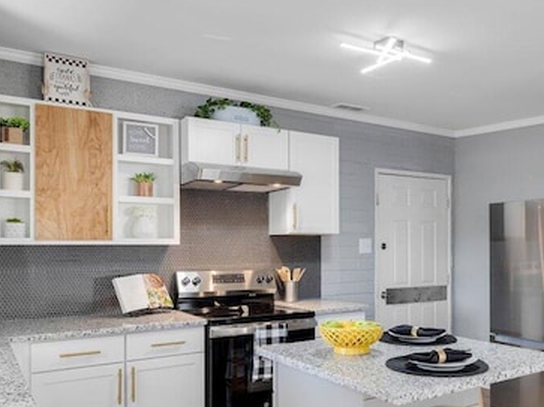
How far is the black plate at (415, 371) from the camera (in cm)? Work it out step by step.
Endpoints: (386, 366), (489, 369)
Actual size ~ 35.2 cm
Size in pixels = sqrt((489 - 386)**2 + (369 - 366)**2) = 103 px
Focal length ~ 560 px
Depth = focal length * actual size / size in pixels = 560 * 35.2 / 103 = 191.4 cm
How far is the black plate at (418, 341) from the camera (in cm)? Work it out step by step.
Endpoints: (380, 338), (457, 341)
Actual size ~ 32.9 cm
Size in pixels = sqrt((457 - 380)**2 + (341 - 338)**2) = 77 px
Depth = focal length * actual size / size in pixels = 560 * 32.9 / 77 = 239.3 cm
